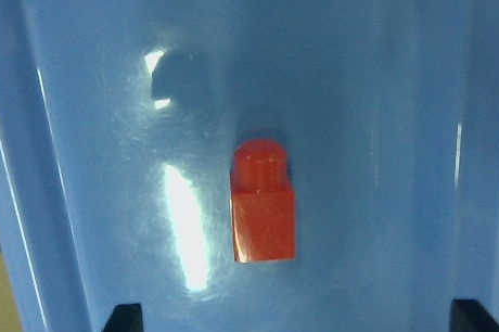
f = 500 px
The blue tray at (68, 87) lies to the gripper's left.
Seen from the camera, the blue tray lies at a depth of 24.5 cm.
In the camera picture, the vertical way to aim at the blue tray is up.
